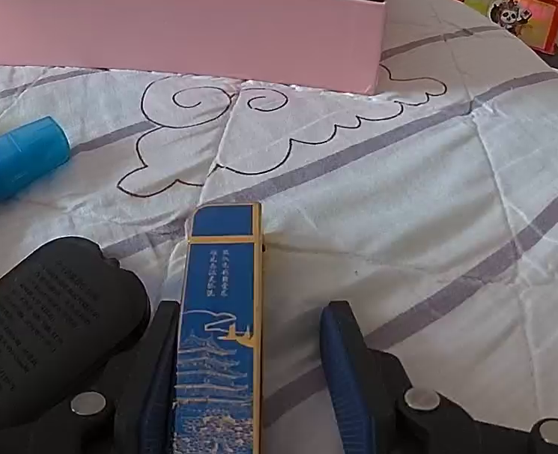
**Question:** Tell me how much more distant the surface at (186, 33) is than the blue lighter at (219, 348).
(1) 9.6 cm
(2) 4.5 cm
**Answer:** 1

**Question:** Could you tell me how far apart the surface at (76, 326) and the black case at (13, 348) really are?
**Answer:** 1.8 cm.

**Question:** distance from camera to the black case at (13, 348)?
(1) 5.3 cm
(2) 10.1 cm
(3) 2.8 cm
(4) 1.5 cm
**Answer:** 2

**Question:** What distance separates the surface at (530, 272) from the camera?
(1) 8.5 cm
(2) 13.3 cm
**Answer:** 2

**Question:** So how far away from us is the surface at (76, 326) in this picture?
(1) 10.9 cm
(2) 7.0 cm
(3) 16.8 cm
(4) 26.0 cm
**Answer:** 1

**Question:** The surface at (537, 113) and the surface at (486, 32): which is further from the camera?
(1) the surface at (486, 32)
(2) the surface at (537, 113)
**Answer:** 1

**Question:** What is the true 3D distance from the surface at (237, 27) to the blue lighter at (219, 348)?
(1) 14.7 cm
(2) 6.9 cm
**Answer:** 1

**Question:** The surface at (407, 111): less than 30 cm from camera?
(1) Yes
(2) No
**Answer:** 1

